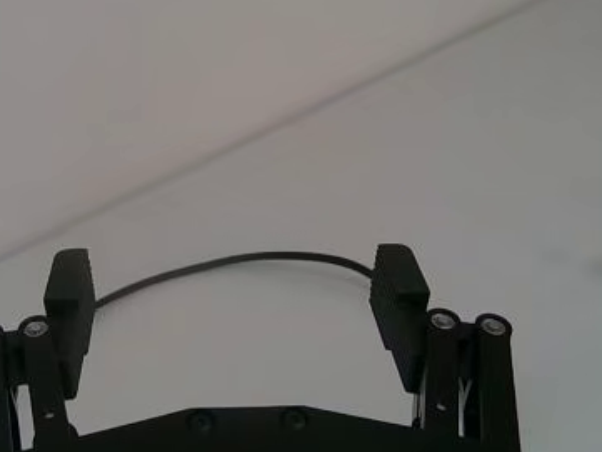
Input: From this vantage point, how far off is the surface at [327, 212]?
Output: 45.7 cm
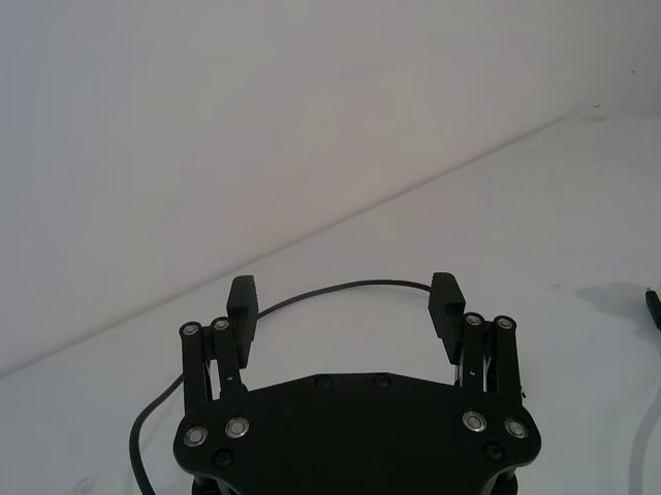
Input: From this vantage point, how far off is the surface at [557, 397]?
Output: 26.7 cm
